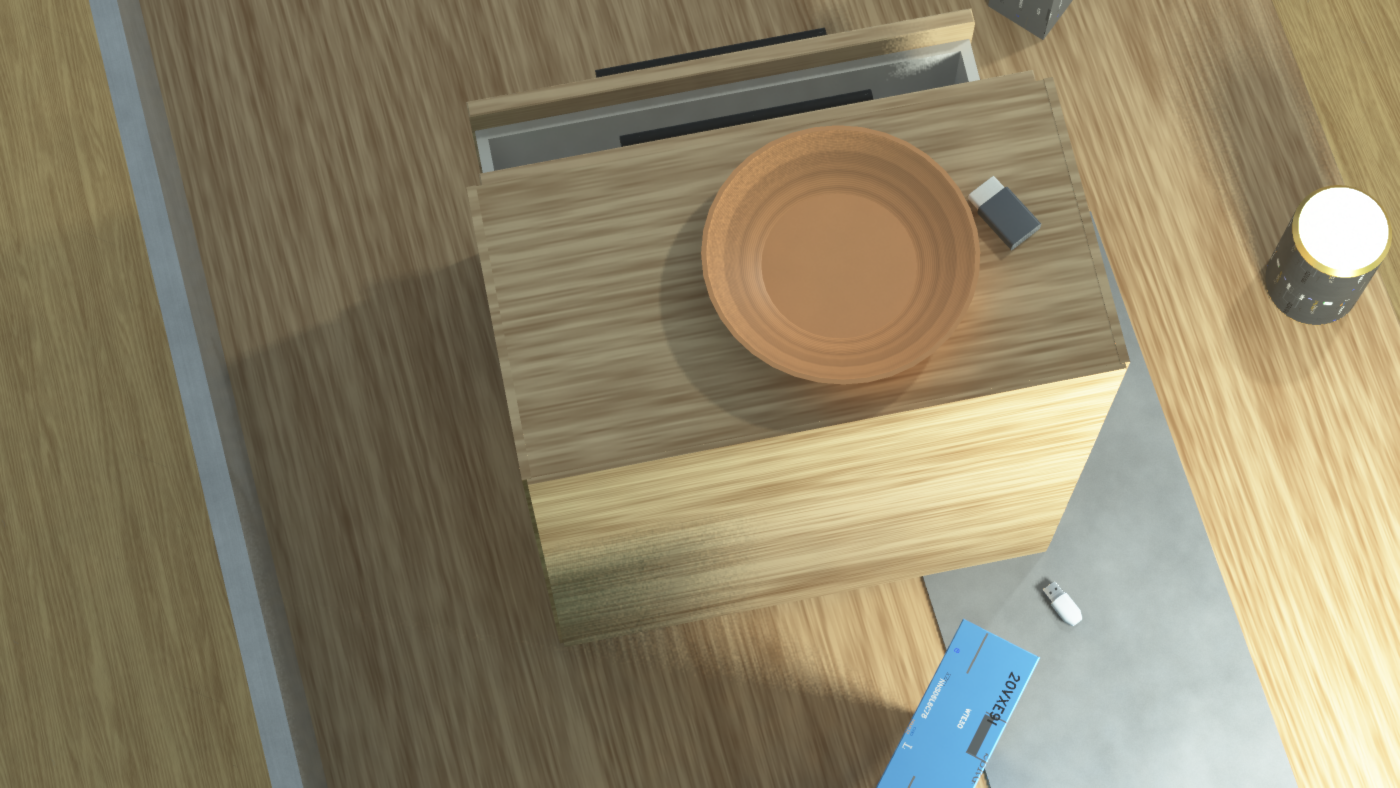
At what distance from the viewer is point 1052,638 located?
197.6 cm

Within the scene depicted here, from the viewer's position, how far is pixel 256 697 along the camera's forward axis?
1789 millimetres

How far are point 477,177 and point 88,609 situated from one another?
86.6 cm

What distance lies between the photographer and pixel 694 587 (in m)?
1.89

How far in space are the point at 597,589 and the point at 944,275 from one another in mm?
378

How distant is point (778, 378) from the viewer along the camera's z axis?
160.6cm

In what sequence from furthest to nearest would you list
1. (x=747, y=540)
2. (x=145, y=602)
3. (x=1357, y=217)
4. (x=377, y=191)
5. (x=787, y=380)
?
(x=145, y=602) → (x=377, y=191) → (x=1357, y=217) → (x=747, y=540) → (x=787, y=380)

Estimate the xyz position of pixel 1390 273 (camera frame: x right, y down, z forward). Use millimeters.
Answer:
(740, -129, 2840)

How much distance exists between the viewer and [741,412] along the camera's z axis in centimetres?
159.9

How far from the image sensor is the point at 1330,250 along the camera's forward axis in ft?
6.43

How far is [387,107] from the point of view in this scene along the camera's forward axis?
83.58 inches

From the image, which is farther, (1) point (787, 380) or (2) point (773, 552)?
(2) point (773, 552)

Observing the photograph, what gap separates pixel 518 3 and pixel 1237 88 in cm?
58.4

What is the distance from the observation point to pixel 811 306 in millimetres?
1617

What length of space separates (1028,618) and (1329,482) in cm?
25.7

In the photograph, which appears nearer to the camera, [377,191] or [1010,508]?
[1010,508]

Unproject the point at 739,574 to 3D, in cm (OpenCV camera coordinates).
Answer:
(2.8, 12.8, 188.0)
